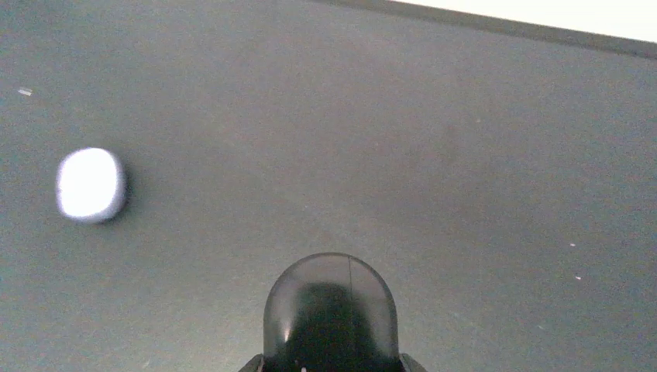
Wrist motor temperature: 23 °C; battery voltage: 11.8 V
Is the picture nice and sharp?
No, it looks rather soft and blurry, especially on the left.

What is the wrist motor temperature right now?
23 °C

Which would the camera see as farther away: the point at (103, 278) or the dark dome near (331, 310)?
The point at (103, 278).

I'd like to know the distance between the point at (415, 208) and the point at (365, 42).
Approx. 17.3cm.

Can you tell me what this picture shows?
A dark grey surface with a small white rounded object on the left, a glossy dark dome at the bottom edge and a bright white area at the top right.

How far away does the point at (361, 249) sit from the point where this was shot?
Approx. 25.4cm.

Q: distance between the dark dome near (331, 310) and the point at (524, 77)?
Approx. 30.4cm.

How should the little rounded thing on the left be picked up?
Gently, gripping it by its sides

